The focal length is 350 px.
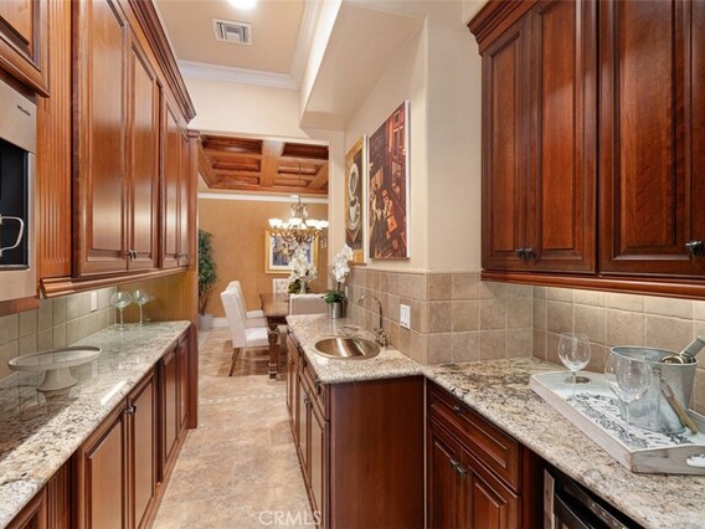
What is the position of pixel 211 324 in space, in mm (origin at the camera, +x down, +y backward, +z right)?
(1203, -7012, -2809)

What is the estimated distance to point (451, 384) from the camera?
146 centimetres

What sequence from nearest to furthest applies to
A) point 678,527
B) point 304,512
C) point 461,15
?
point 678,527, point 461,15, point 304,512

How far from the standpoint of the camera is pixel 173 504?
212cm

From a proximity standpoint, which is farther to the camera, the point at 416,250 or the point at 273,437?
the point at 273,437

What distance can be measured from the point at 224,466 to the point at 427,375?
5.95ft

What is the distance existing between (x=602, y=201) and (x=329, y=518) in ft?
5.63

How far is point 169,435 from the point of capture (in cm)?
232

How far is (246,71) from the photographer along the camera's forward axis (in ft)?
10.6

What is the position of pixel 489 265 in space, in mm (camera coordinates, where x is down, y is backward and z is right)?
(3, -1726, 677)

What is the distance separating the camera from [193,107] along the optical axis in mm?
2918

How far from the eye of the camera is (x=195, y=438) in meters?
2.86

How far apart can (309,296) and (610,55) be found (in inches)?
113

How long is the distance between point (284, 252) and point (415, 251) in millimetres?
5663

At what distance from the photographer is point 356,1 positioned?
168 centimetres

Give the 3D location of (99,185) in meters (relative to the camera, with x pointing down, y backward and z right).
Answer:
(-0.30, -1.32, -0.95)

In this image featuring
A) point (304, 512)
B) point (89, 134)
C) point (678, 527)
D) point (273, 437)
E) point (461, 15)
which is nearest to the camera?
point (678, 527)

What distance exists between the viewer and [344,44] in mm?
2006

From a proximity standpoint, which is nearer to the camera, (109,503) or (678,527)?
(678,527)

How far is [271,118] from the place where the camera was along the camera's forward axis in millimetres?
3351

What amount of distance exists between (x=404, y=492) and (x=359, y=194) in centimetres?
206

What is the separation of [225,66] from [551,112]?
2.90m
